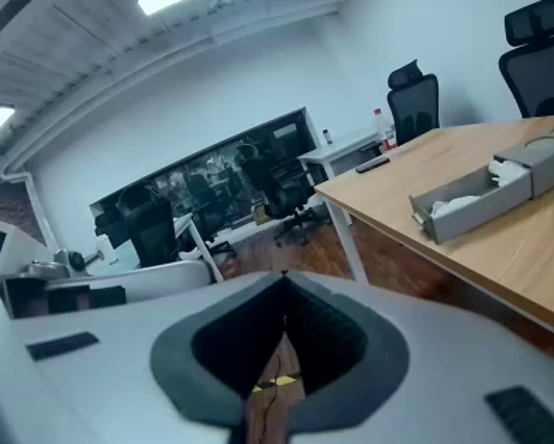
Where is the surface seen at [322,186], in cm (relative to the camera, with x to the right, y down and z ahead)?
(20.7, -15.7, 95.2)

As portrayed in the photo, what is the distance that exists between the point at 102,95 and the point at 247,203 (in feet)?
7.994

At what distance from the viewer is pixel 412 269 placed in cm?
121.4

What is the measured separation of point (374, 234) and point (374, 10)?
7.445 ft

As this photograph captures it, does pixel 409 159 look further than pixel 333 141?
No

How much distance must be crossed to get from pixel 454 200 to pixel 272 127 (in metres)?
2.753

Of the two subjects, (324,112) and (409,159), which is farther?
(324,112)

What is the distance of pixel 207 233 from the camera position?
2.426 meters

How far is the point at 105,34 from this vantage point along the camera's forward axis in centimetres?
139.9

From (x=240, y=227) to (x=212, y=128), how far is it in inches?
57.75

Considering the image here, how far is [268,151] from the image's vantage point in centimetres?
288.0

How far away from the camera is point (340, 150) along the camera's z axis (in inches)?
72.92

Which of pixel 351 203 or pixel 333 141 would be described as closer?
pixel 351 203

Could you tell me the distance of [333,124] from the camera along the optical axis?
266.8 centimetres

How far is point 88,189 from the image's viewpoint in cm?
267.8

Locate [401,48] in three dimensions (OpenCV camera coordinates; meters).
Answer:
(1.233, -1.622, 1.437)

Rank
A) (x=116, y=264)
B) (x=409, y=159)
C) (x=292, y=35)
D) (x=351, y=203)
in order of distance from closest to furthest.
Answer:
(x=351, y=203) < (x=409, y=159) < (x=116, y=264) < (x=292, y=35)

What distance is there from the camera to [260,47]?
2.247 m

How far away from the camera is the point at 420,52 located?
1.279 metres

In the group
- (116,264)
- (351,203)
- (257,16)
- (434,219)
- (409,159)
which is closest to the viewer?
(434,219)

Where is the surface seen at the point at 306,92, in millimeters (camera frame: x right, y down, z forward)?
(404, -1742, 2511)

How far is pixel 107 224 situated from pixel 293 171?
2.867 metres

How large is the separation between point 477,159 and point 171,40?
2761mm
